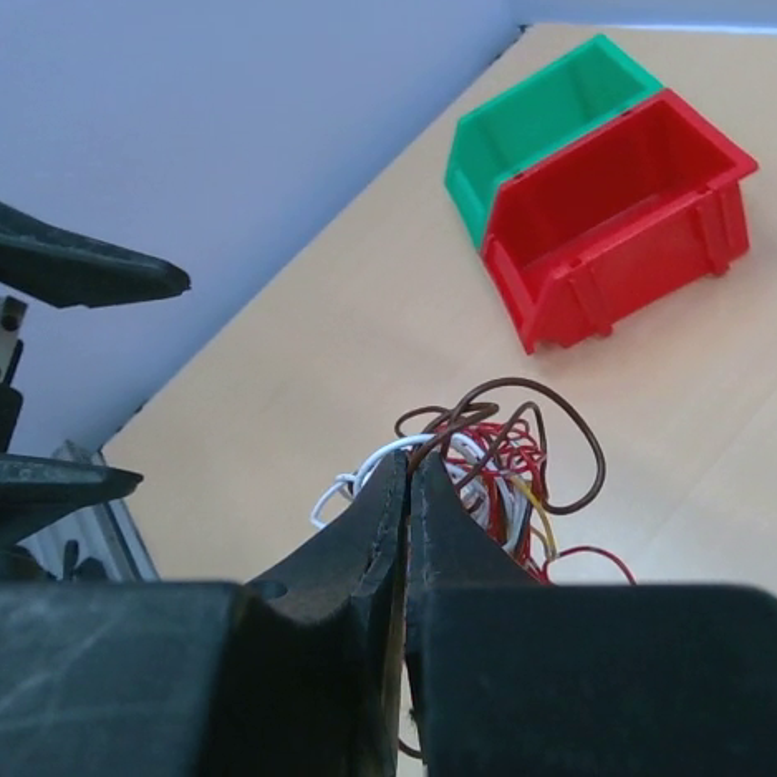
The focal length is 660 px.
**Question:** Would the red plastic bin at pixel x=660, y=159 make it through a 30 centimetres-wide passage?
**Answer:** Yep

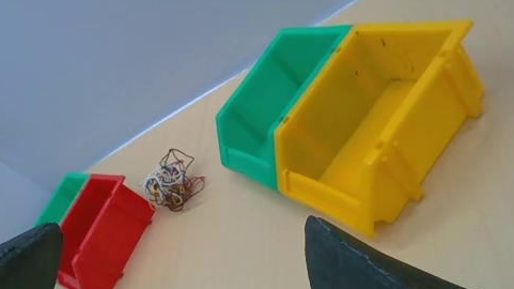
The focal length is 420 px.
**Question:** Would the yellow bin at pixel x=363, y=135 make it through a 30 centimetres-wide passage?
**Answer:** Yep

